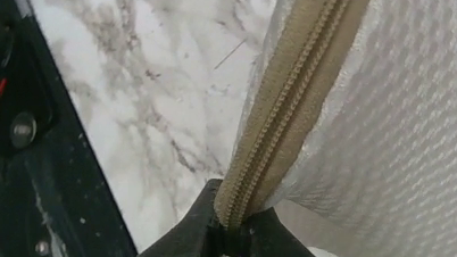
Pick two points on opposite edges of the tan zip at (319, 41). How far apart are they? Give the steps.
True size ~ 1.3 cm
Edges: (284, 27), (347, 52)
Size in pixels = sqrt((347 - 284)**2 + (52 - 27)**2) = 68 px
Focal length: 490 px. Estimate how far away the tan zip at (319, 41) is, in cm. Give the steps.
Depth = focal length * true size / size in pixels = 490 * 1.3 / 68 = 9.4 cm
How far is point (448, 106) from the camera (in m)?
0.122
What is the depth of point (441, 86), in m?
0.119
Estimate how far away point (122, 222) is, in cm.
37.2
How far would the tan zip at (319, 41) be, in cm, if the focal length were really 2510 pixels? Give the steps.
Depth = focal length * true size / size in pixels = 2510 * 1.3 / 68 = 48.0 cm
